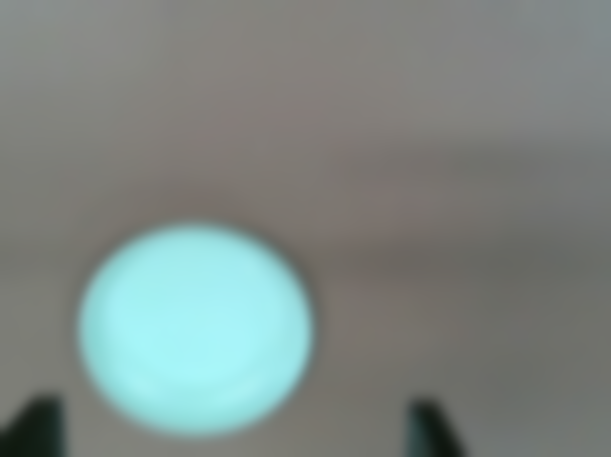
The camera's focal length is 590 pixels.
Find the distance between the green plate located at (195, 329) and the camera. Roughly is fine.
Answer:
523 mm
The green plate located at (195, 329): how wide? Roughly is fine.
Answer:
197 mm
